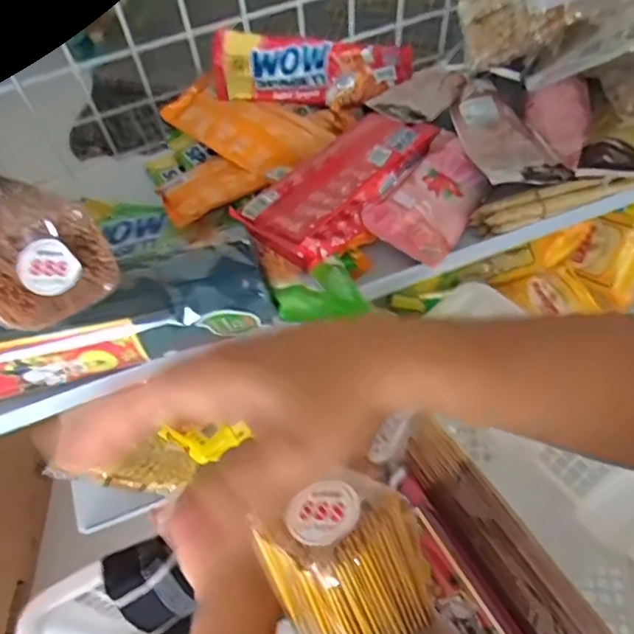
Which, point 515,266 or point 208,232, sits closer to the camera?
point 208,232

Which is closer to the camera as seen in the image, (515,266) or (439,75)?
(439,75)

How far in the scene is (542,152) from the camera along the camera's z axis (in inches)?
24.39

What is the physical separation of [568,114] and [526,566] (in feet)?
1.51

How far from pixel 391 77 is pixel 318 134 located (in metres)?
0.15

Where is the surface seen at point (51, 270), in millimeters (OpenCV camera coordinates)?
(-189, -33, 406)

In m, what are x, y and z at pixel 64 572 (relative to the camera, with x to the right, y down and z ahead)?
(-0.552, 0.559, 1.249)

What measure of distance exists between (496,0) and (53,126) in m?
0.51

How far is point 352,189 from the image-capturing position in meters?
0.55

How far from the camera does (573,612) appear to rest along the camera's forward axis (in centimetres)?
48.7

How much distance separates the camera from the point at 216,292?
1.576 feet

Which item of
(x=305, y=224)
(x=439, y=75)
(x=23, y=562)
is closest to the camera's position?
(x=305, y=224)

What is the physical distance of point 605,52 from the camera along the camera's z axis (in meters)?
0.57

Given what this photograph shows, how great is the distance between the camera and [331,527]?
29.5cm

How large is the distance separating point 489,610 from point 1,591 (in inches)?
41.25

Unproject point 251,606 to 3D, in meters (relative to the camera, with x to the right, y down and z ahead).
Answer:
(-0.040, 0.179, 0.354)

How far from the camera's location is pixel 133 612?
400mm

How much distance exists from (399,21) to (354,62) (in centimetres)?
7.8

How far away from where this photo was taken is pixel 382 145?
0.59 m

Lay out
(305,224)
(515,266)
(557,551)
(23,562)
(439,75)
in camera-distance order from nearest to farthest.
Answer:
1. (305,224)
2. (557,551)
3. (439,75)
4. (515,266)
5. (23,562)

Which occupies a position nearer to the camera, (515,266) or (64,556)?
(515,266)

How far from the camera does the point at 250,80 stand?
2.105 ft

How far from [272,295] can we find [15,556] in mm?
1055
